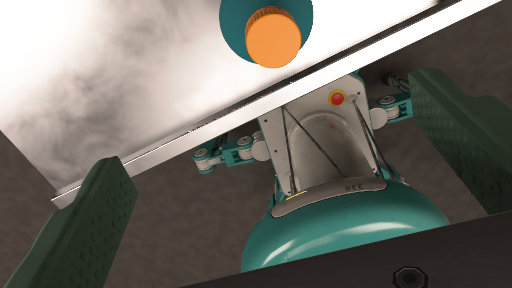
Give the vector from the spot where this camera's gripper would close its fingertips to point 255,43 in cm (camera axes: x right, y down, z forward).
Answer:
(-0.3, -5.5, 7.6)

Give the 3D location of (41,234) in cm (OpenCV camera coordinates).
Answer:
(-6.5, 2.7, 12.1)

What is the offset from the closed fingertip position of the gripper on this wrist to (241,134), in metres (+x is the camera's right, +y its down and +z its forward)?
(-0.054, -0.031, 1.265)

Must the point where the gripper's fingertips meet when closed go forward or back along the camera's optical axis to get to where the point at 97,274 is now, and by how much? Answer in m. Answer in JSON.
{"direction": "back", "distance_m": 0.032}

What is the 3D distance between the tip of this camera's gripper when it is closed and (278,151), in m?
0.98

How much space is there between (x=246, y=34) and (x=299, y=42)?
0.101 feet

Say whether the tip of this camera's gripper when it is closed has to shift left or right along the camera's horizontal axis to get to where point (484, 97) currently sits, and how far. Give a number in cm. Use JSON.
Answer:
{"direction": "right", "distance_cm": 6.1}

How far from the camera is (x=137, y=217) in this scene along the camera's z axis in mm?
1575

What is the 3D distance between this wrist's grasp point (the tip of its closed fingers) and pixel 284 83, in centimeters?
26.4

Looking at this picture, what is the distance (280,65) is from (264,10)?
33mm

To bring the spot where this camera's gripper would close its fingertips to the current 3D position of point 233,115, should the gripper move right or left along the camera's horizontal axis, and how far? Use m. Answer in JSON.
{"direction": "left", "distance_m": 0.026}

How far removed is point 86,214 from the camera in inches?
4.92

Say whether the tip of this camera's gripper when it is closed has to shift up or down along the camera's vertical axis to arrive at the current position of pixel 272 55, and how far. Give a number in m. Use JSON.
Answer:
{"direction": "up", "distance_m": 0.049}

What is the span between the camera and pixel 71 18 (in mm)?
383

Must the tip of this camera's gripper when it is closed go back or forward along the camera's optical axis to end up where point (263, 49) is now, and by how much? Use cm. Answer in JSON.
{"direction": "forward", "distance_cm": 7.8}

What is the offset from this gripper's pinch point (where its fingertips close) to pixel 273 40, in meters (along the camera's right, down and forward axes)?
(0.007, -0.057, 0.076)

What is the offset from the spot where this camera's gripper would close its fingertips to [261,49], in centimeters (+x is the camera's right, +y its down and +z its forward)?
(0.1, -5.2, 7.8)

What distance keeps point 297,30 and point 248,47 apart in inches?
1.15

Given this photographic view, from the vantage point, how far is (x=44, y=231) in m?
0.12

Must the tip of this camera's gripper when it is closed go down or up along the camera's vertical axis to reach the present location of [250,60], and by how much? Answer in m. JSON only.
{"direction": "up", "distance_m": 0.058}
